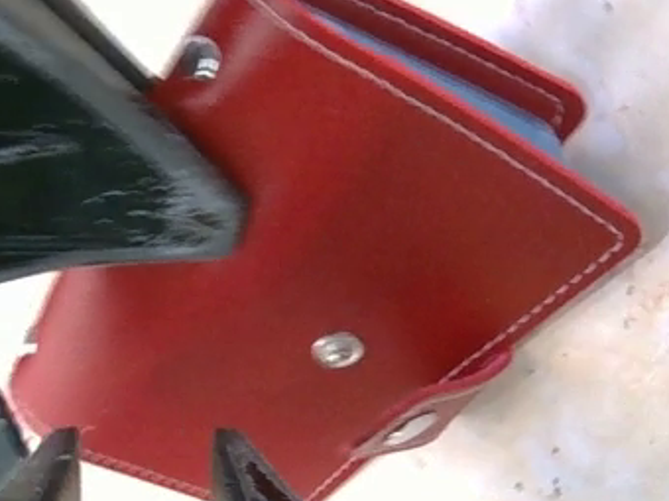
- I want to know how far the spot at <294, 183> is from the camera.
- From the lens, the spot at <294, 183> is about 0.140m away.
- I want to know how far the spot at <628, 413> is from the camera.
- From the lens, the spot at <628, 413> is about 0.160m away.
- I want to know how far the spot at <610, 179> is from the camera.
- From the lens, the spot at <610, 179> is about 0.164m away.
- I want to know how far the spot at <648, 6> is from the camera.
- From the lens, the spot at <648, 6> is about 0.163m away.
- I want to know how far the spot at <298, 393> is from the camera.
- From the lens, the spot at <298, 393> is about 0.167m away.
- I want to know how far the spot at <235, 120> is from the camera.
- From the lens, the spot at <235, 120> is about 0.133m away.
